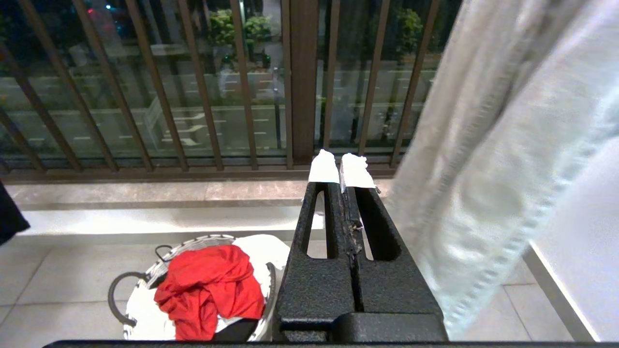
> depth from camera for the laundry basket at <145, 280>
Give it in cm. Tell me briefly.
About 83 cm from the camera.
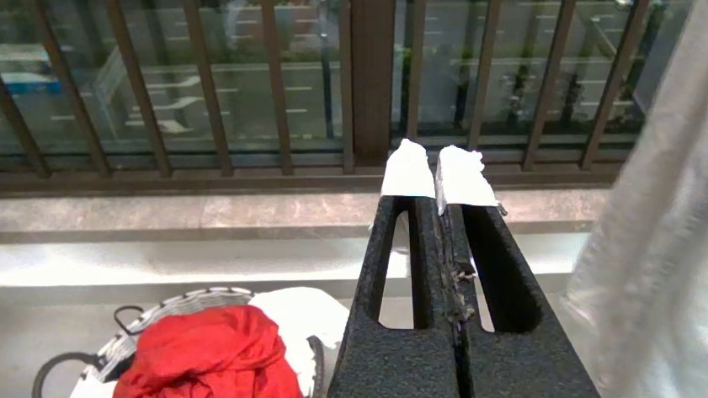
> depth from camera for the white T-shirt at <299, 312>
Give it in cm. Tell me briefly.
About 86 cm from the camera.
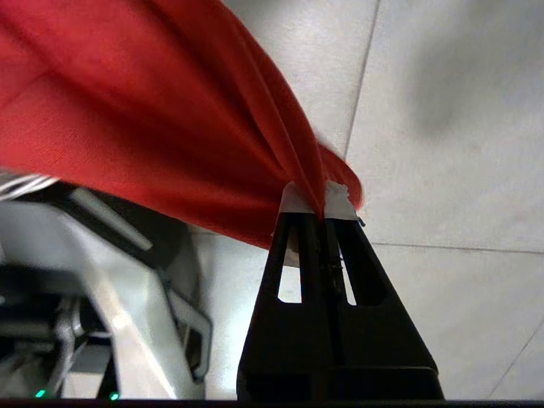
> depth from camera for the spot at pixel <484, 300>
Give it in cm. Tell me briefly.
About 83 cm from the camera.
